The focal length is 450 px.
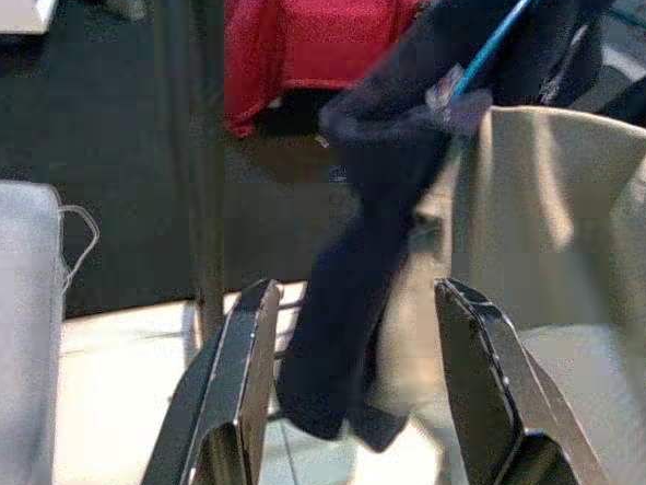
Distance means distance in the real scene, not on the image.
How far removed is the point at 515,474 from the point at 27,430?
66.2 centimetres

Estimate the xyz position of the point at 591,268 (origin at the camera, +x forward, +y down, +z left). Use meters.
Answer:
(0.183, 0.011, -0.114)

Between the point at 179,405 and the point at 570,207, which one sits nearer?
the point at 179,405

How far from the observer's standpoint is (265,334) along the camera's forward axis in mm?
91

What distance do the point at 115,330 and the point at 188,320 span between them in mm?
153

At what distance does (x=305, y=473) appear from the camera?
2.666ft

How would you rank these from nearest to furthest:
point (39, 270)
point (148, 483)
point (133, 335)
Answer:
point (148, 483) → point (39, 270) → point (133, 335)

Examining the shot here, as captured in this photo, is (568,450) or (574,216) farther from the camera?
(574,216)

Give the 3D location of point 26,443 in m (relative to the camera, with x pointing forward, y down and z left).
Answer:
(0.553, 0.249, 0.367)

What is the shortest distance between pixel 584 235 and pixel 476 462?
0.473ft

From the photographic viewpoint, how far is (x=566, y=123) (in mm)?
183

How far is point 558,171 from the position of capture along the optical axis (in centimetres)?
19.0

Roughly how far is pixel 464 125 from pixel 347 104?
78mm

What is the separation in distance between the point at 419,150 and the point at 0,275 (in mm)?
652

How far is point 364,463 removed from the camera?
83.2 cm

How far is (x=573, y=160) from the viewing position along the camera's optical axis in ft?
0.608

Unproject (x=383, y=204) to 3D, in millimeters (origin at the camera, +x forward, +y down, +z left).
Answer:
(268, -23, -37)

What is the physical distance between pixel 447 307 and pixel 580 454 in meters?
0.041

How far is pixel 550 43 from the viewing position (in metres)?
0.256

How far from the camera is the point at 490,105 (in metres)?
0.241

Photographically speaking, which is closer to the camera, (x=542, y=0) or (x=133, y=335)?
(x=542, y=0)

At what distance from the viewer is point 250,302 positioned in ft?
0.305

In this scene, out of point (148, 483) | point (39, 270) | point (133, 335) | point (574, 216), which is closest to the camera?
point (148, 483)
